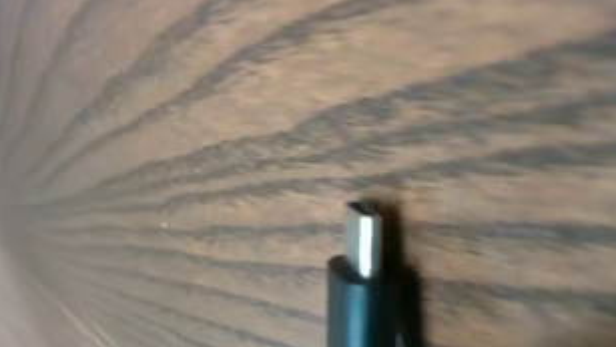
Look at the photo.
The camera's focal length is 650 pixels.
3D distance between the spot at pixel (171, 123) and the spot at pixel (119, 91) (centimetres) ... 2.2
the spot at pixel (119, 91) observed depth (centimetres) ... 13.7
the spot at pixel (416, 71) distance from viewpoint (centimetres) ... 6.6
depth at the spot at pixel (171, 123) (centimetres) ... 12.1
the spot at pixel (344, 309) depth estimate (centimetres) ... 7.7
spatial distance the spot at pixel (370, 31) to the spot at pixel (87, 95) (centimetres) ... 10.1
range the spot at pixel (416, 71) to the spot at pixel (344, 309) (centimetres) ... 2.9
